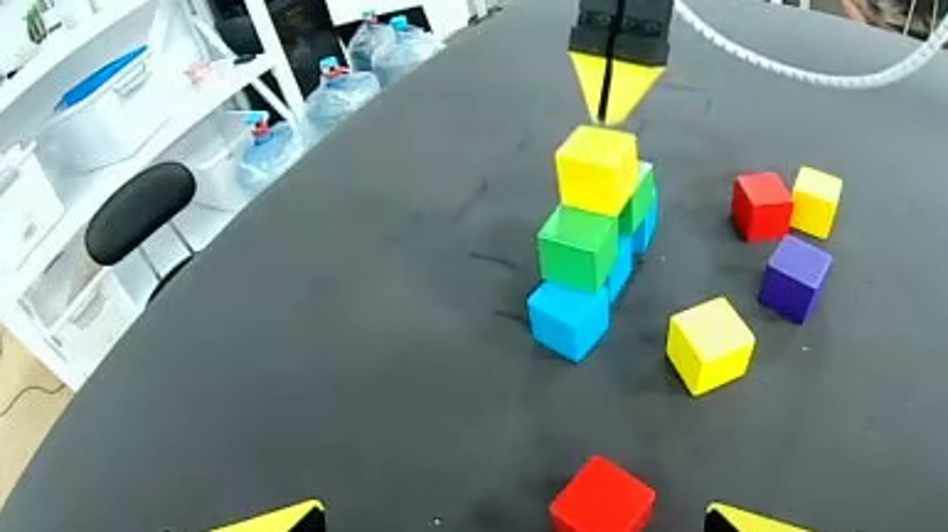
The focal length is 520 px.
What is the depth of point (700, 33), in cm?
52.6
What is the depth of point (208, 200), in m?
1.417
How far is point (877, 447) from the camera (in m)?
0.202
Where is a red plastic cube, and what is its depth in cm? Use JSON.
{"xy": [604, 506], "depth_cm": 18.7}
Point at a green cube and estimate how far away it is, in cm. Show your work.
Pixel: (577, 242)
Opposite edges: (568, 284), (585, 212)
Size in pixels = √((585 − 568)² + (284 − 212)²) = 74 px
Actual size ≈ 3.5 cm
Distance = focal length × actual size ÷ size in pixels = 520 × 3.5 ÷ 74 = 24.6 cm
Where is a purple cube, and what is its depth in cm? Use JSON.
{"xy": [796, 272], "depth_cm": 24.1}
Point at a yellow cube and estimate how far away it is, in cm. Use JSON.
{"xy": [710, 336], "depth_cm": 22.7}
